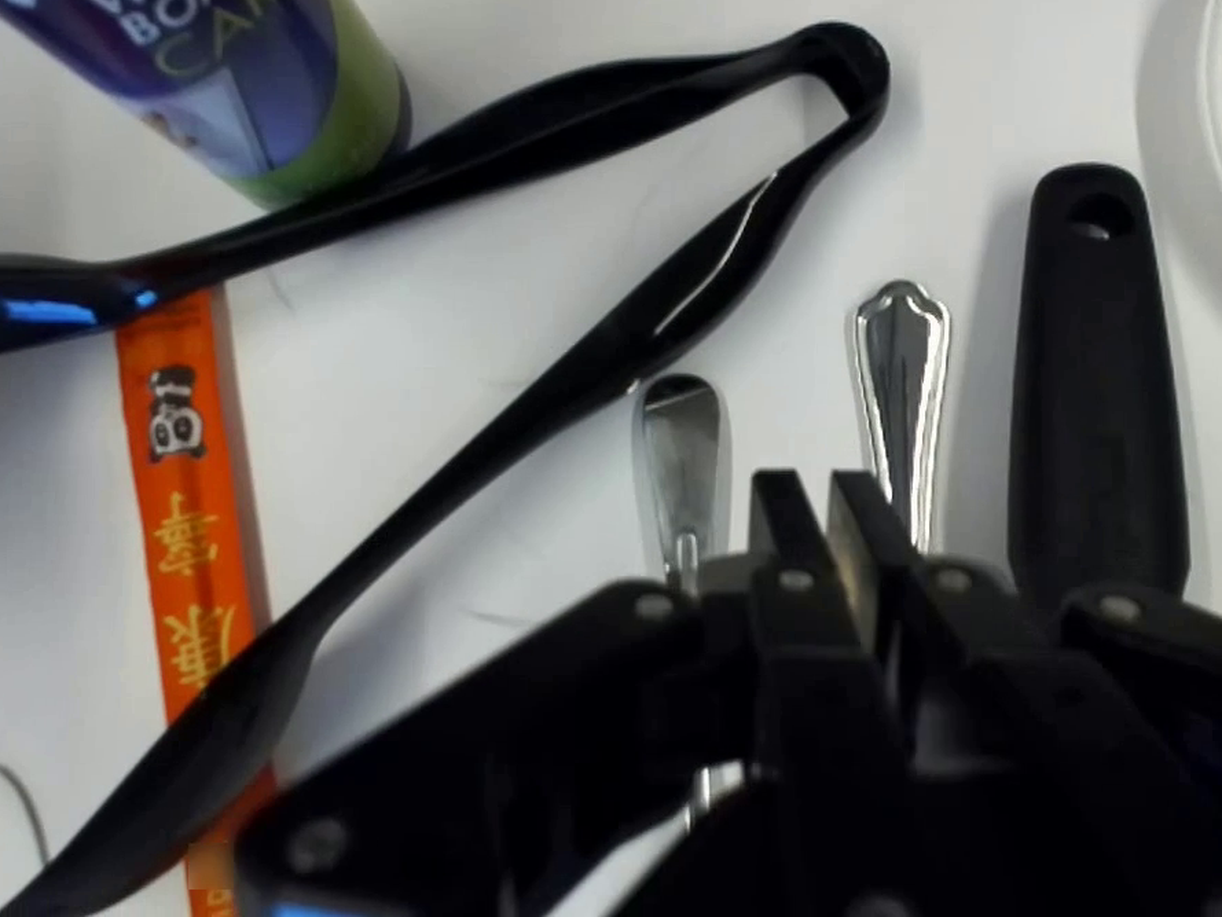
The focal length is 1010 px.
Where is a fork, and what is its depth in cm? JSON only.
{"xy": [902, 367], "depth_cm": 24.2}
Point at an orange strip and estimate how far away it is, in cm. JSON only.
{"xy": [191, 491], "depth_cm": 24.5}
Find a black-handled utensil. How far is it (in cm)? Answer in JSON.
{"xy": [1101, 395], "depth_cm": 21.8}
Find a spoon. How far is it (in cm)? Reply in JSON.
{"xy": [683, 461], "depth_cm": 24.4}
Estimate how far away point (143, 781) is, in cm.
19.8
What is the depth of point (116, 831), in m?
0.19
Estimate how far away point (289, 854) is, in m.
0.08
